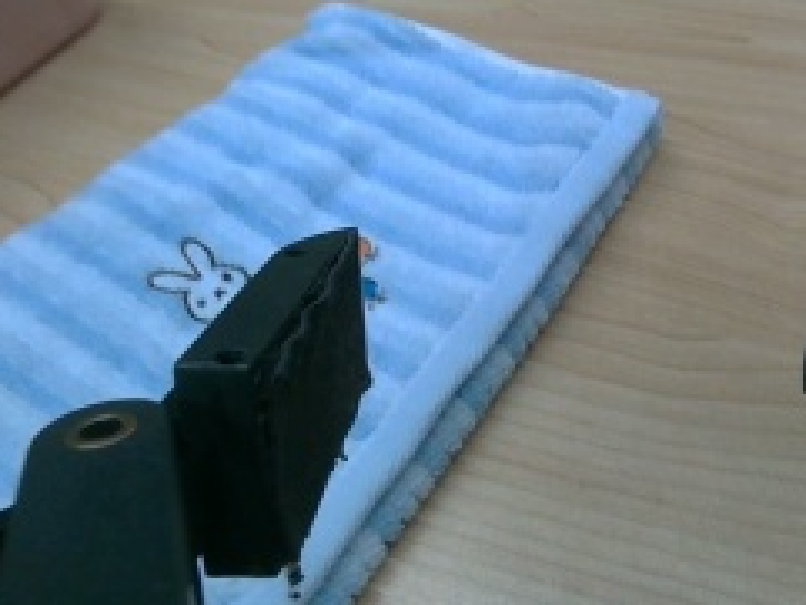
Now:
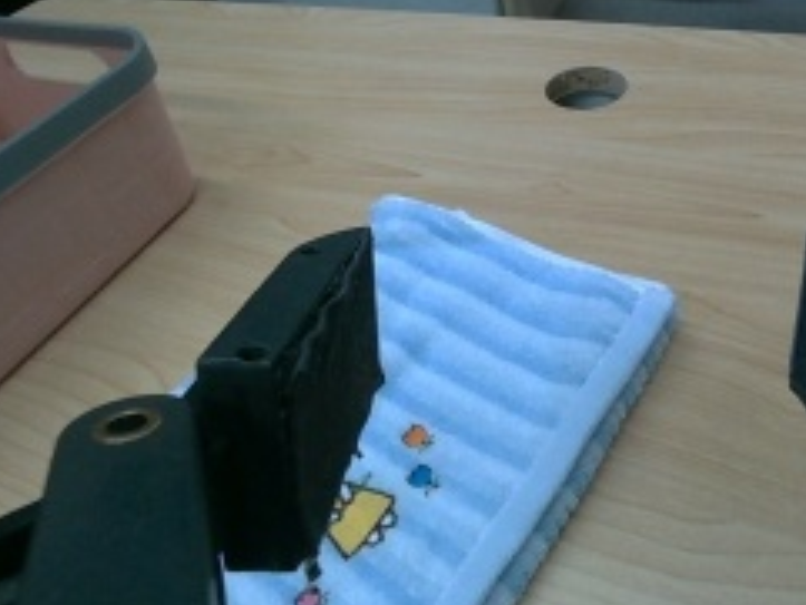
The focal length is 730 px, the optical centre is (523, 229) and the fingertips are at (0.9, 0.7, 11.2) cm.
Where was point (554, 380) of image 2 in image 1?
[520, 189]
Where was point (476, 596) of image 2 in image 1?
[429, 411]
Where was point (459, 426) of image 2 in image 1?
[409, 237]
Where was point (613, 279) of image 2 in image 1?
[590, 84]
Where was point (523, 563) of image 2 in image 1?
[485, 377]
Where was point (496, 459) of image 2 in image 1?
[453, 269]
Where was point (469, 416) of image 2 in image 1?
[421, 227]
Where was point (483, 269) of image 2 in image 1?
[438, 78]
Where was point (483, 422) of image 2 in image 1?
[437, 233]
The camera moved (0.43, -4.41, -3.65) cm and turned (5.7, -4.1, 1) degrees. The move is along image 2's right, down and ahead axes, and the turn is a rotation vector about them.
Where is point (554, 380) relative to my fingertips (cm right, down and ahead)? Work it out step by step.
Match in image 1: (520, 189)
Lens distortion: small
With the camera's turn undone = (520, 189) rotated by (-5.7, 4.1, -1) degrees = (572, 261)
Parallax in y = 261 - 380 = -119 px
Pixels from centre = 261 - 229 = 32 px
Depth = (focal length × move down - pixels from centre × move ahead) / parallax = (730 × (-4.41) - 32 × (-3.65)) / (-119) = (-3219.3 - (-116.8)) / (-119) = -3102.5 / (-119) = 26.1 cm
Right of the camera = (x - centre x) × depth / focal length = (554 - 523) × 26.1 / 730 = 1.1 cm
Down from the camera = (y - centre y) × depth / focal length = (380 - 229) × 26.1 / 730 = 5.4 cm
Offset = (right, down, depth) - fingertips = (1.1, 5.4, 26.1) - (0.9, 0.7, 11.2) = (0.2, 4.7, 14.9) cm
Between the fingers? no
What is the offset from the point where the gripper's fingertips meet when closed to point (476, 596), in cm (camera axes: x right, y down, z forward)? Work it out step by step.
Match in image 1: (429, 411)
Lens distortion: small
With the camera's turn undone = (429, 411) rotated by (-5.7, 4.1, -1) degrees = (484, 490)
Parallax in y = 490 - 596 = -106 px
Pixels from centre = 490 - 229 = 261 px
Depth = (focal length × move down - pixels from centre × move ahead) / parallax = (730 × (-4.41) - 261 × (-3.65)) / (-106) = (-3219.3 - (-952.65)) / (-106) = -2266.65 / (-106) = 21.4 cm
Right of the camera = (x - centre x) × depth / focal length = (476 - 523) × 21.4 / 730 = -1.4 cm
Down from the camera = (y - centre y) × depth / focal length = (596 - 229) × 21.4 / 730 = 10.8 cm
Offset = (right, down, depth) - fingertips = (-1.4, 10.8, 21.4) - (0.9, 0.7, 11.2) = (-2.3, 10.1, 10.2) cm
Between the fingers? no
